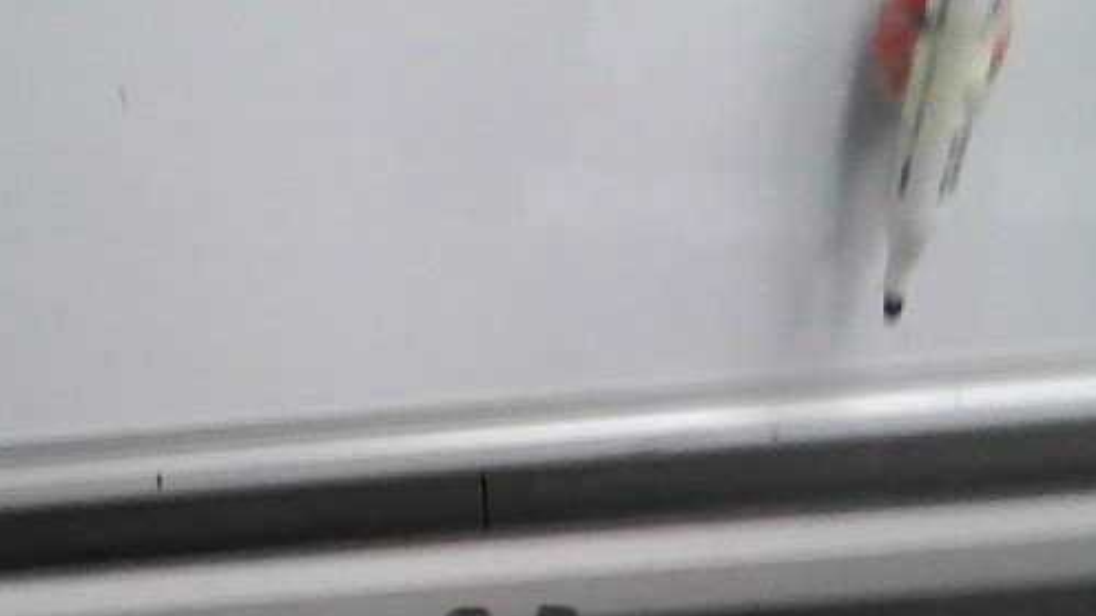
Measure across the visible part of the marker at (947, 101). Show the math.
Real span ~ 1.6 cm
Edge pixels: (907, 91), (980, 110)
Apparent span = sqrt((980 - 907)**2 + (110 - 91)**2) = 75 px
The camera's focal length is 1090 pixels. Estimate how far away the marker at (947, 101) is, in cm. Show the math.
Distance from the camera = focal length * real span / apparent span = 1090 * 1.6 / 75 = 23.3 cm
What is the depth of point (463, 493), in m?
0.312
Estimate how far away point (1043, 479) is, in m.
0.329
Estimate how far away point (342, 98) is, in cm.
25.0
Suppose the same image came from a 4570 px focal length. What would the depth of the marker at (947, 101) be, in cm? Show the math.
Distance from the camera = focal length * real span / apparent span = 4570 * 1.6 / 75 = 97.5 cm
